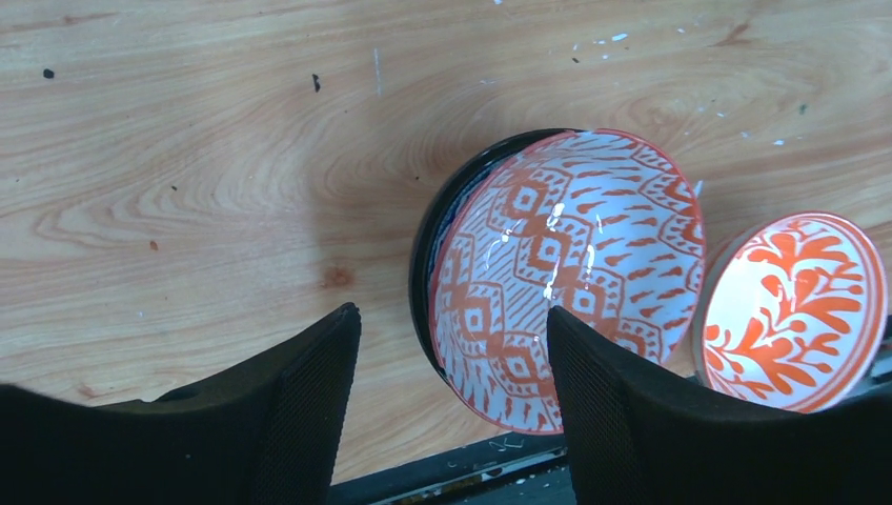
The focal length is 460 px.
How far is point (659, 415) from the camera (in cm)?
6.9
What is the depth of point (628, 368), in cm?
9.2
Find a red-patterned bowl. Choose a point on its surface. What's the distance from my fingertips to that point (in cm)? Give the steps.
Where the fingertips would meet: at (451, 313), depth ≈ 14.9 cm
Red-patterned bowl: at (569, 264), depth ≈ 21.5 cm
Forward = object depth − fingertip depth = 21.5 − 14.9 = 6.6 cm
Right of the fingertips ≈ 5.5 cm
Down from the fingertips ≈ -1.5 cm
Straight-line distance = √(forward² + right² + down²) = √(6.6² + 5.5² + (-1.5)²) = 8.7 cm
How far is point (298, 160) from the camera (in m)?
0.22
